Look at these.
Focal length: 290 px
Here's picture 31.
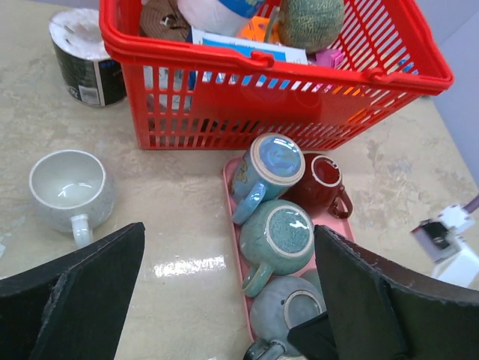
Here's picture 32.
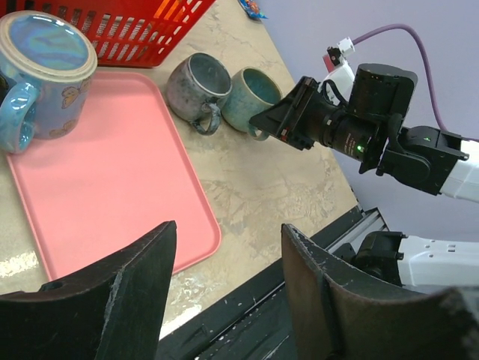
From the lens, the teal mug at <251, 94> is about 19 in away.
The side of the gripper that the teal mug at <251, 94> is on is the right.
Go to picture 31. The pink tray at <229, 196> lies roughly 13 in from the fingertips.
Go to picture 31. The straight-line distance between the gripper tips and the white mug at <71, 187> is 14 in.
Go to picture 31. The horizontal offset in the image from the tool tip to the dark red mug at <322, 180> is 5 in to the right.
